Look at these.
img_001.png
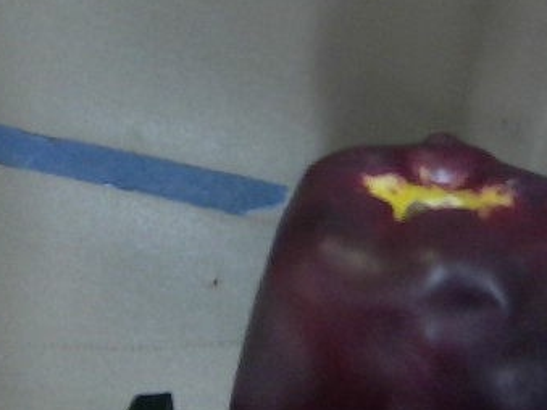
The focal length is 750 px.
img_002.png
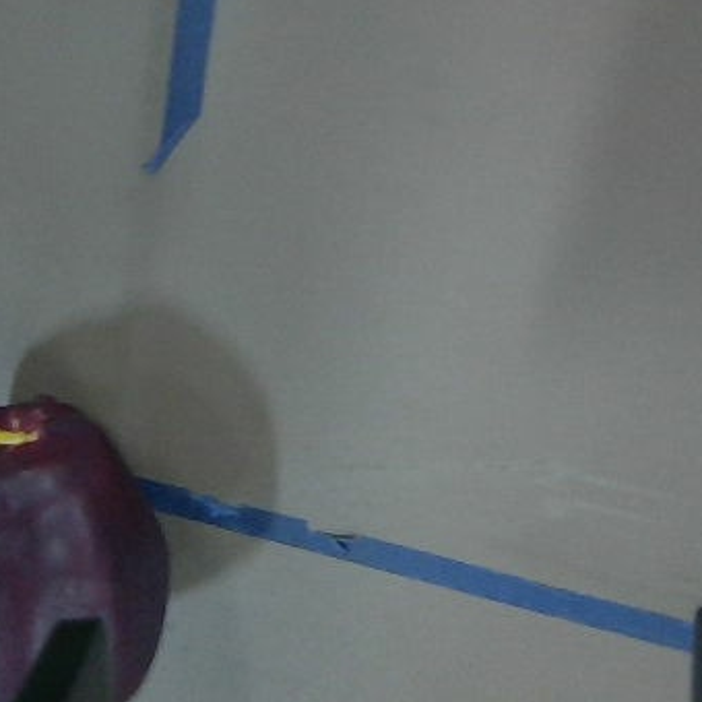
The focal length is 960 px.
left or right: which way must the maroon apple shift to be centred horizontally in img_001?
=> Left
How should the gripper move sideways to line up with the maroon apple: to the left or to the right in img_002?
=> Left
